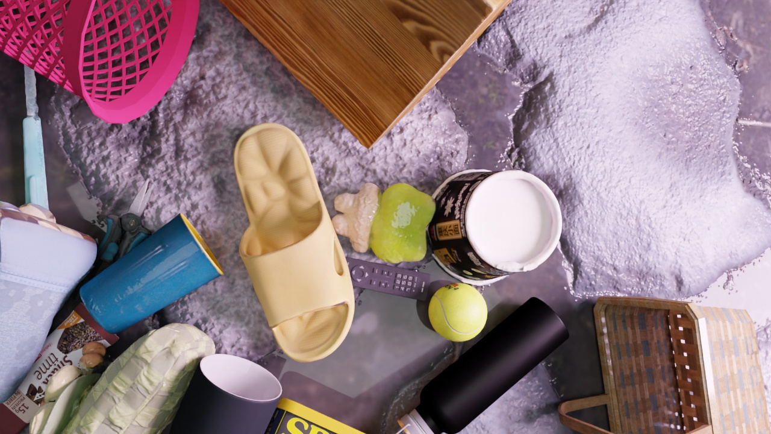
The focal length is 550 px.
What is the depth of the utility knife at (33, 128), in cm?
58.9
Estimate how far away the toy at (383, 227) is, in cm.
62.4
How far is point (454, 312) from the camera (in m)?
0.589
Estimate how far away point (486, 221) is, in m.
0.554
